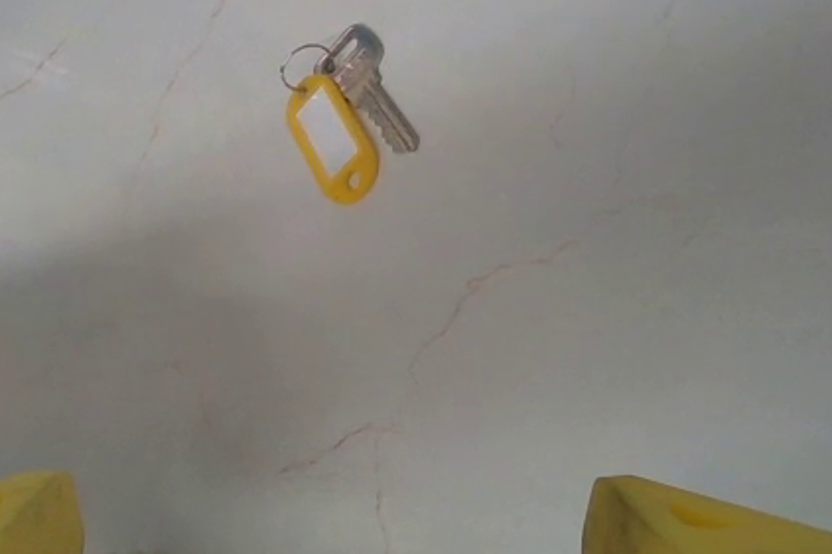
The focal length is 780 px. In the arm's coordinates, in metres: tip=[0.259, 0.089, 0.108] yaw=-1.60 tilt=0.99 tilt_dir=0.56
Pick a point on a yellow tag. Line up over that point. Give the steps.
Yellow tag: pixel (336, 144)
Spot straight below the gripper: (628, 495)
Offset right in the image ≈ -0.078 m
Offset up in the image ≈ 0.103 m
Image right, in the arm's axes = (cos(yaw), sin(yaw)) = (cos(-1.60), sin(-1.60)) = (-0.029, -1.000)
Image up, in the arm's axes = (-sin(yaw), cos(yaw)) = (1.000, -0.029)
Move = offset right × image right + offset up × image up = -0.078 × (-0.029, -1.000) + 0.103 × (1.000, -0.029) = (0.105, 0.075) m
Target = tip + move = (0.259, 0.089) + (0.105, 0.075) = (0.364, 0.164) m
Distance to move = √(0.105² + 0.075²) = 0.129 m
Lined up already (within 0.02 m)? 0.129 ≥ 0.02, so no
